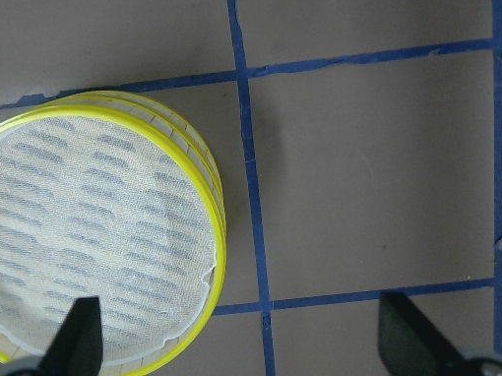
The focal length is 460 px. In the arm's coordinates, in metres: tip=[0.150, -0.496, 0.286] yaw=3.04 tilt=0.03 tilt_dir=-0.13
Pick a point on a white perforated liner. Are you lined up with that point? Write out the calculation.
White perforated liner: at (73, 209)
Where the gripper would land: (224, 166)
Error right in the picture ~ -0.123 m
Error up in the picture ~ -0.019 m
Picture right, in the arm's axes = (cos(yaw), sin(yaw)) = (cos(3.04), sin(3.04)) = (-0.995, 0.101)
Picture up, in the arm's axes = (-sin(yaw), cos(yaw)) = (-0.101, -0.995)
Move = error right * picture right + error up * picture up = -0.123 * (-0.995, 0.101) + (-0.019) * (-0.101, -0.995) = (0.124, 0.006) m
New position = tip + move = (0.150, -0.496) + (0.124, 0.006) = (0.274, -0.490) m
Distance to move = sqrt(0.124**2 + 0.006**2) = 0.124 m
Lined up (within 0.02 m)? 0.124 >= 0.02, so no
